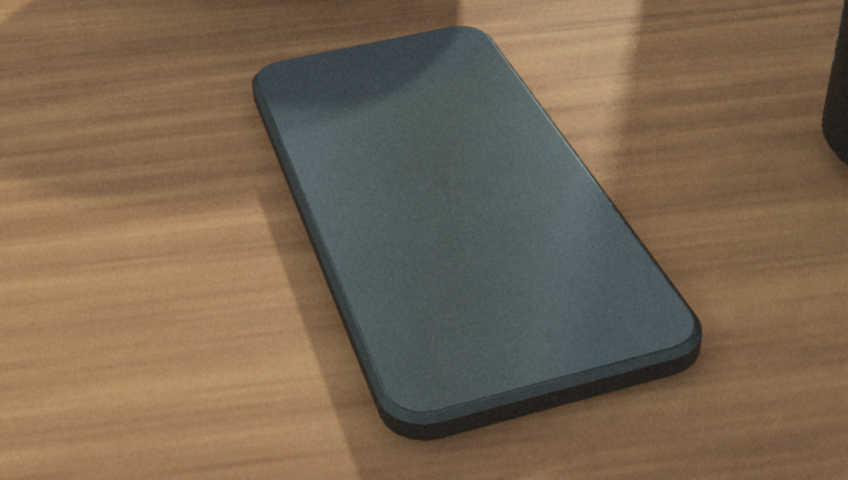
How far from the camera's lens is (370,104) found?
348mm

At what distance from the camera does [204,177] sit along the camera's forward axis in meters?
0.34

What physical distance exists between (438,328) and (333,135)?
0.08m

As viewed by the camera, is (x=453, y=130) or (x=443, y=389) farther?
(x=453, y=130)

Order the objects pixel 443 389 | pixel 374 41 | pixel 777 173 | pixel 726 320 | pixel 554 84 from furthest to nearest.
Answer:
1. pixel 374 41
2. pixel 554 84
3. pixel 777 173
4. pixel 726 320
5. pixel 443 389

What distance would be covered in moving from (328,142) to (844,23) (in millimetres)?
136

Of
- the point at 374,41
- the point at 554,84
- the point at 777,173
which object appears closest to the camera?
the point at 777,173

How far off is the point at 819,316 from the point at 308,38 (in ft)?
0.61

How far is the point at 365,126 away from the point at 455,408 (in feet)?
0.35

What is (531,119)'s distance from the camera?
0.34 meters

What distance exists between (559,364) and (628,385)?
0.02 meters

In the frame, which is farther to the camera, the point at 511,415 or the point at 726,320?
the point at 726,320

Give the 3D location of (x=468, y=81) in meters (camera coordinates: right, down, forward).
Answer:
(0.013, -0.045, 0.355)

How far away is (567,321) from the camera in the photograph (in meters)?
0.28

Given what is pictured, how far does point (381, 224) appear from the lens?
1.004 ft

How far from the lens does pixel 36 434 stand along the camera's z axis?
26.8 cm

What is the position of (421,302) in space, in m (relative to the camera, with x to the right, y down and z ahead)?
(-0.001, 0.014, 0.283)

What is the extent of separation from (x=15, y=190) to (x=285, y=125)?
76 mm

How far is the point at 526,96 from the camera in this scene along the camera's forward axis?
1.141 ft

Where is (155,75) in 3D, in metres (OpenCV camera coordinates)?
(-0.083, -0.051, 0.382)

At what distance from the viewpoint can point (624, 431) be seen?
0.26 meters

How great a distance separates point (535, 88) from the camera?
0.37 m

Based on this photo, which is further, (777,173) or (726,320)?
(777,173)
